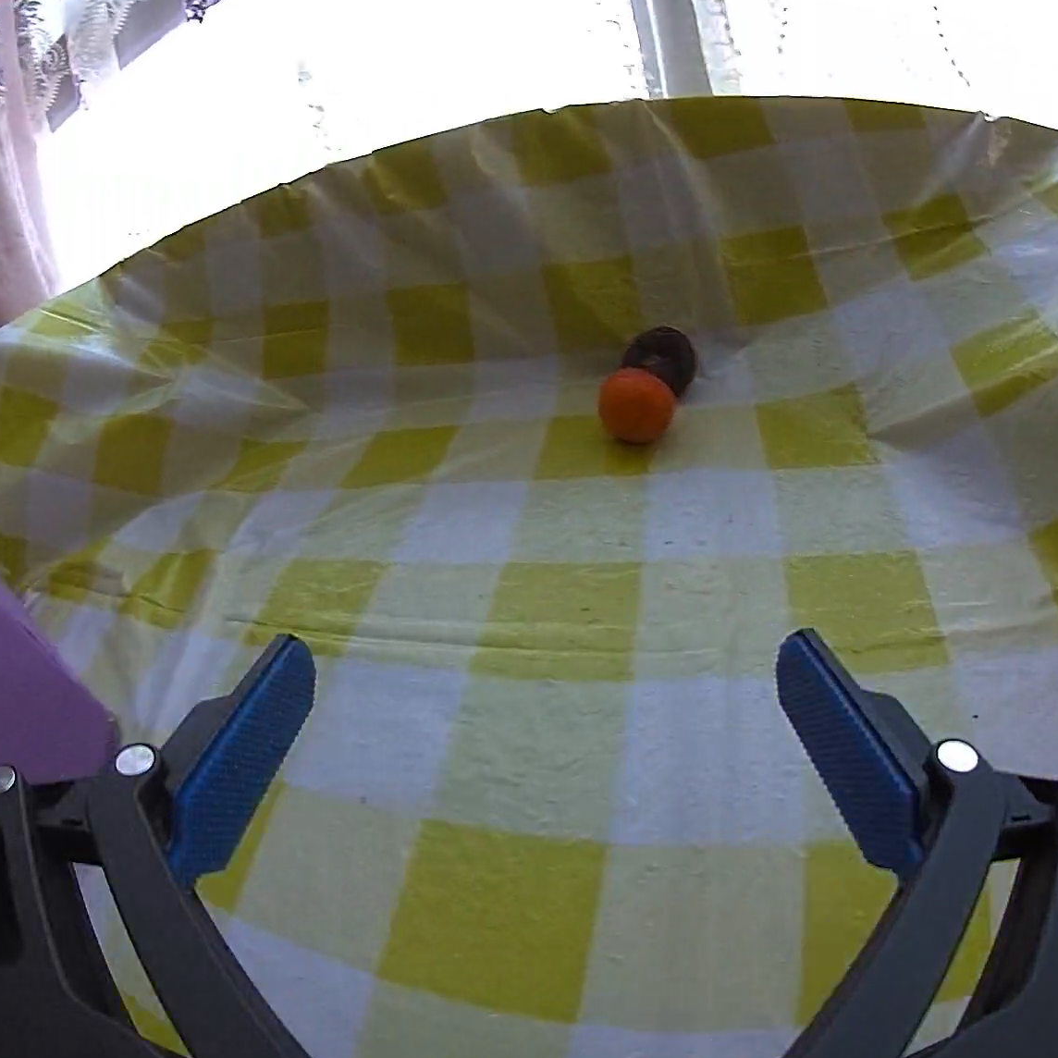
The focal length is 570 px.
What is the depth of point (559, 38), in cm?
37.6
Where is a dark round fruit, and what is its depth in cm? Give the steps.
Pixel: (664, 353)
Edge pixels: (632, 339), (696, 374)
Apparent size = √((696 - 632)² + (374 - 339)²) = 73 px
Real size ≈ 4.1 cm
Depth = focal length × real size / apparent size = 570 × 4.1 / 73 = 32.0 cm
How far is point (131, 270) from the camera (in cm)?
38.7
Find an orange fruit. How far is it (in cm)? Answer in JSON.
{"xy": [636, 406], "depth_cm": 26.9}
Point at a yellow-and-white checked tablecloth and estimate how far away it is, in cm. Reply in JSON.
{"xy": [550, 797], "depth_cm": 15.1}
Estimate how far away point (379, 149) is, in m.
0.33
